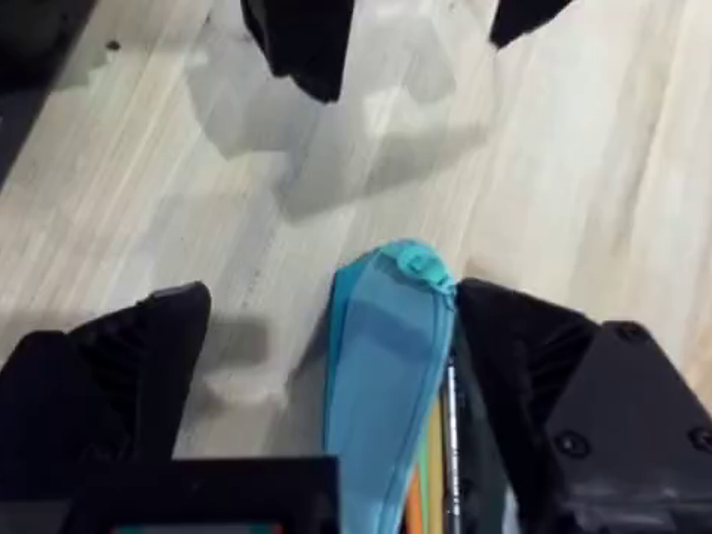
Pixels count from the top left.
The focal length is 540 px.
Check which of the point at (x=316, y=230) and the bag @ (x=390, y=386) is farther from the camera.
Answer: the point at (x=316, y=230)
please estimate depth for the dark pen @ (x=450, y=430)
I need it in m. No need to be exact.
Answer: The depth is 0.34m.
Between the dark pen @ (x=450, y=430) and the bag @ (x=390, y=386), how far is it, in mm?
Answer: Around 74mm, point to point.
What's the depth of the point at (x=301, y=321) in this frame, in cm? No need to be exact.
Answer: Close to 34cm.
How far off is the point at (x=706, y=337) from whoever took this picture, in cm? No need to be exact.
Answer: Estimated at 48cm.
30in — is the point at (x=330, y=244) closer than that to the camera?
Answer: Yes
